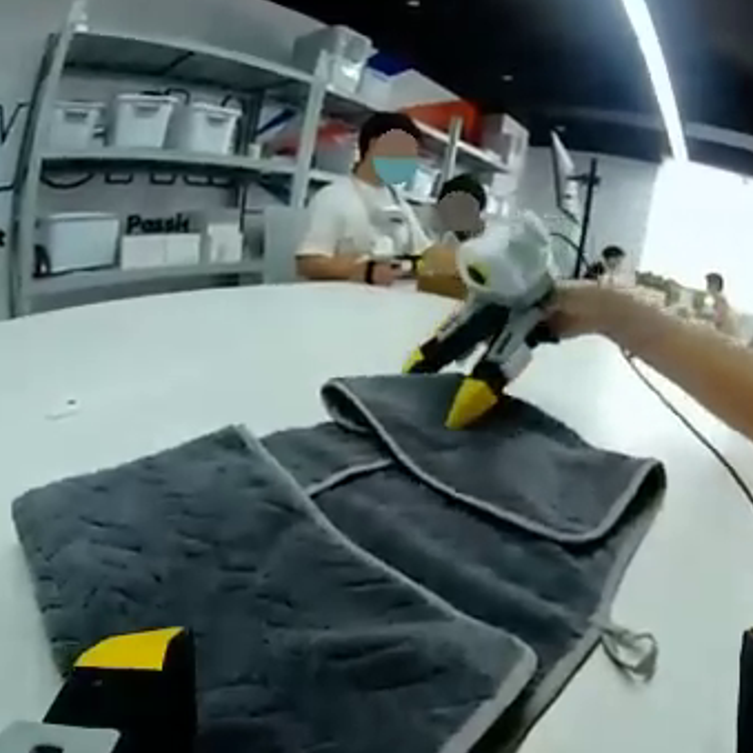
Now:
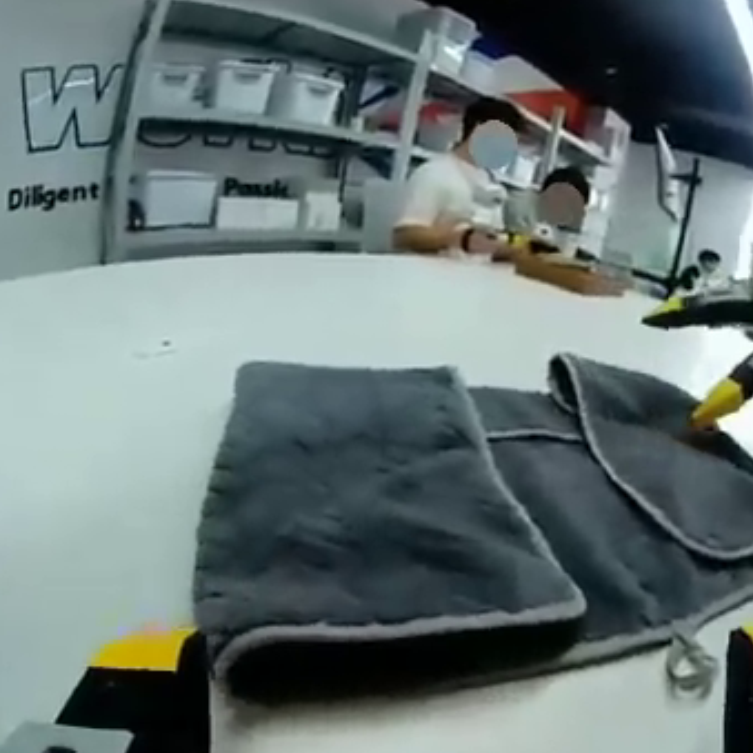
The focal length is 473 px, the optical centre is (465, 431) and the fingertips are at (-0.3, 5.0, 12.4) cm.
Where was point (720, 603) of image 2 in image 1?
[611, 579]
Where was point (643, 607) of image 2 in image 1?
[565, 622]
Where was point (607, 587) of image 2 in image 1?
[525, 618]
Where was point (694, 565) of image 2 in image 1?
[572, 555]
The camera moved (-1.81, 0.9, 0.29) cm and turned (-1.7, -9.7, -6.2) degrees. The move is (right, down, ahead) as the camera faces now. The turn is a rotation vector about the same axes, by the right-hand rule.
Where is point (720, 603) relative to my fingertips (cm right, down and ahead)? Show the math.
Same point in image 1: (611, 579)
Lens distortion: too large to triangulate
Depth ≈ 21.6 cm
Right of the camera ≈ 13.8 cm
Down from the camera ≈ 9.3 cm
From the fingertips = (right, down, depth) − fingertips = (13.8, 9.3, 21.6) − (-0.3, 5.0, 12.4) = (14.1, 4.3, 9.2) cm
Would the fingertips close on that exact spot? no
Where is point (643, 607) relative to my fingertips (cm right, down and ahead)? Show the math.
Same point in image 1: (565, 622)
Lens distortion: too large to triangulate
Depth ≈ 20.1 cm
Right of the camera ≈ 8.4 cm
Down from the camera ≈ 8.3 cm
From the fingertips = (right, down, depth) − fingertips = (8.4, 8.3, 20.1) − (-0.3, 5.0, 12.4) = (8.7, 3.3, 7.7) cm
Would the fingertips close on that exact spot? no
